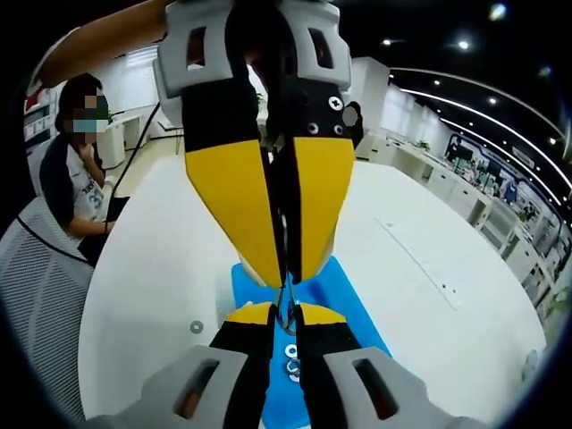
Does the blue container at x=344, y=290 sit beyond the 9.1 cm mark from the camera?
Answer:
yes
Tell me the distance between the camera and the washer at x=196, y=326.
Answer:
16.4 cm
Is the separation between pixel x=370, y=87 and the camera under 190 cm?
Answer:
no
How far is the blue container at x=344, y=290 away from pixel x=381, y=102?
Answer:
481.1 cm
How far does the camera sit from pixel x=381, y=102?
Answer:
344.6 cm
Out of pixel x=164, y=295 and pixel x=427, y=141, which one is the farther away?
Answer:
pixel x=427, y=141
